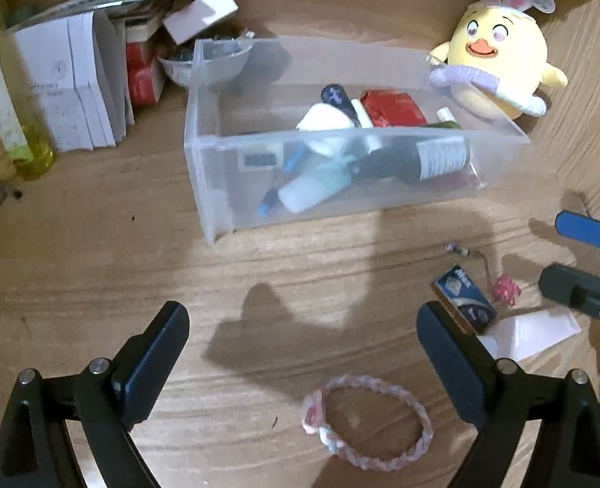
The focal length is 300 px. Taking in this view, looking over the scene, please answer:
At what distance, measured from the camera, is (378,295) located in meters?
0.17

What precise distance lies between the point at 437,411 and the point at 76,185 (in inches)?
12.28

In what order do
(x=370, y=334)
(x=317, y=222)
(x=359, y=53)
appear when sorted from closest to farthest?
(x=370, y=334), (x=317, y=222), (x=359, y=53)

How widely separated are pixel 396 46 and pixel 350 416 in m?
0.45

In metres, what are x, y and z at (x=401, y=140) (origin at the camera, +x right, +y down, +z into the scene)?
(0.058, -0.058, 0.152)

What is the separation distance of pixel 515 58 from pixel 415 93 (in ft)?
0.50

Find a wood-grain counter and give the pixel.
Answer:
(78, 249)

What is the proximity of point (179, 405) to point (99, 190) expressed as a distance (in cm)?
17.6

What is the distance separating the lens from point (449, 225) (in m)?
0.21

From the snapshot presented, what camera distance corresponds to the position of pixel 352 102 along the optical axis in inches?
10.62

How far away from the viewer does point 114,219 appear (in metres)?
0.18

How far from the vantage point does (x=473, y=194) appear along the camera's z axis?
0.23 m

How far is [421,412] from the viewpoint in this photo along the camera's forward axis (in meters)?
0.13

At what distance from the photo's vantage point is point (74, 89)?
16.3cm

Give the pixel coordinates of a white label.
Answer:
(444,157)

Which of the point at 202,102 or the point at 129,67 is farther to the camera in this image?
the point at 129,67

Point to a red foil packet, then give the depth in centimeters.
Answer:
[392, 107], 26.0 centimeters

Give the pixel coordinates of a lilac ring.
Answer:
[478,78]

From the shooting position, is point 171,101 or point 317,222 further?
point 171,101

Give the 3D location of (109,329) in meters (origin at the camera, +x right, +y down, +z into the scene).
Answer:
(-0.111, 0.052, 0.141)

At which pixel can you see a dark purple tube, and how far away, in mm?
[335,96], 252 mm

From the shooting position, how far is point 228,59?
0.22 meters
